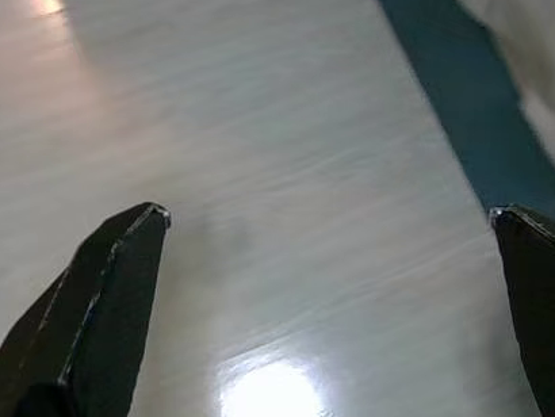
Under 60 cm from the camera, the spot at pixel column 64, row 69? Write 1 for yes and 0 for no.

0

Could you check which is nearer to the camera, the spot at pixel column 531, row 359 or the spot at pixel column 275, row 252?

the spot at pixel column 531, row 359

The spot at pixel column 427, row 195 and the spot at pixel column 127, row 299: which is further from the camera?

the spot at pixel column 427, row 195

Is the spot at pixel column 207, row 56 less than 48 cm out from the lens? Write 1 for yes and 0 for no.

0

